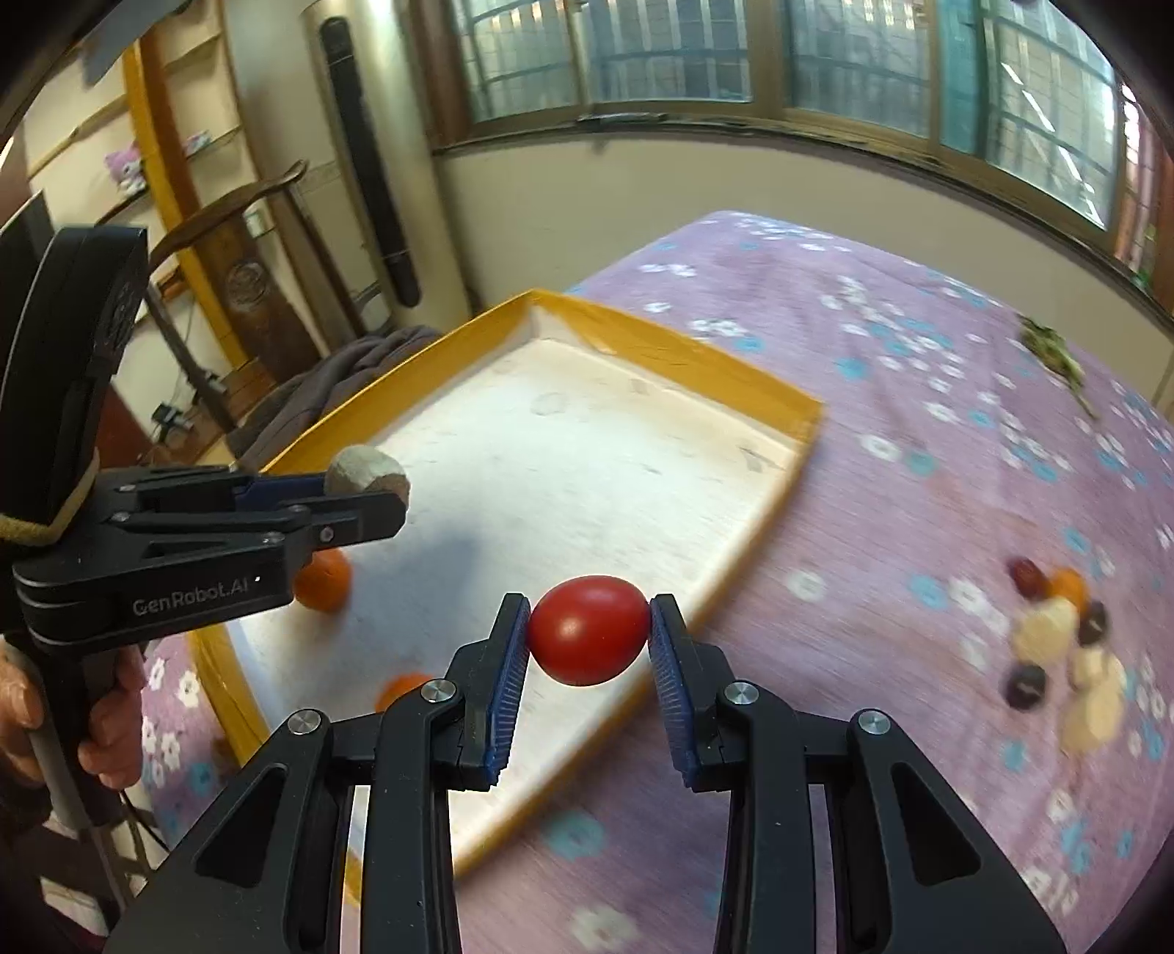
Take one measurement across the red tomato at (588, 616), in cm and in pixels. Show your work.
Actual size ~ 2.8 cm
Endpoints: (588, 576), (588, 685)
Apparent size = 685 - 576 = 109 px
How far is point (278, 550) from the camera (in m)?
0.094
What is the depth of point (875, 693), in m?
0.152
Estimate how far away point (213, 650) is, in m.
0.161
